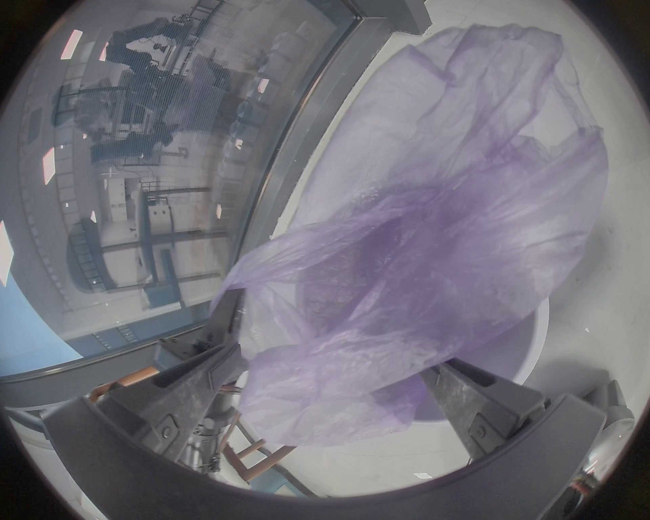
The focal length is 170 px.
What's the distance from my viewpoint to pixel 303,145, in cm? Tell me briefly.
The depth at pixel 303,145 is 40.2cm.
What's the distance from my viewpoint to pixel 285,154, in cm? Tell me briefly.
The depth at pixel 285,154 is 41.5cm.
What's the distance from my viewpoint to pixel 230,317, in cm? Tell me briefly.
The depth at pixel 230,317 is 14.4cm.
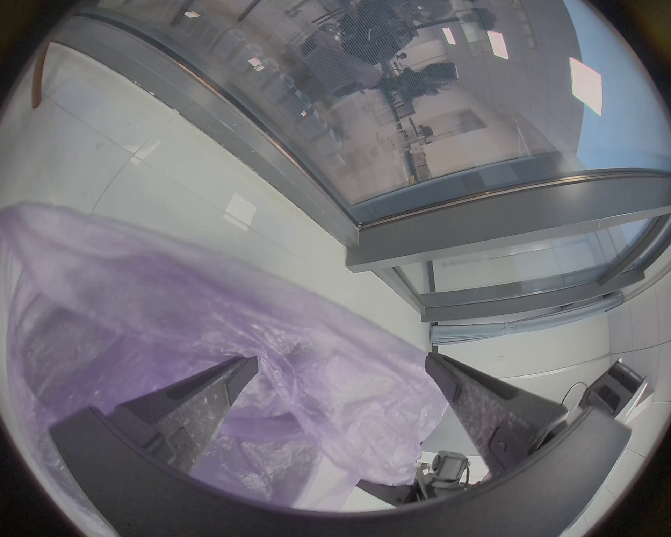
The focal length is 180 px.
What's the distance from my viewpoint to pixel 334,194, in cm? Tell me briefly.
The depth at pixel 334,194 is 56.6cm.
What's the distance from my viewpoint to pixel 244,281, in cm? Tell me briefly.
The depth at pixel 244,281 is 35.2cm.
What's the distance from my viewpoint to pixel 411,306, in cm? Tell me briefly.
The depth at pixel 411,306 is 146.4cm.
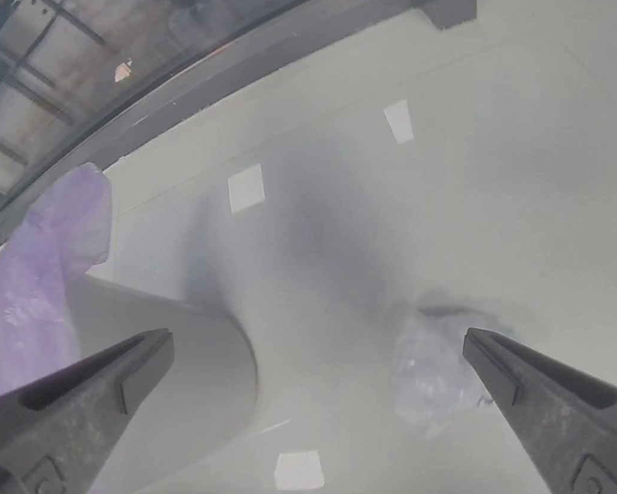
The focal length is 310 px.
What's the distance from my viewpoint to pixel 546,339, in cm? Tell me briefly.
The depth at pixel 546,339 is 24.9cm.
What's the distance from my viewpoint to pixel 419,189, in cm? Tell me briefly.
The depth at pixel 419,189 is 32.9cm.
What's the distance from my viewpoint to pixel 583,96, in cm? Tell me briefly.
The depth at pixel 583,96 is 25.6cm.
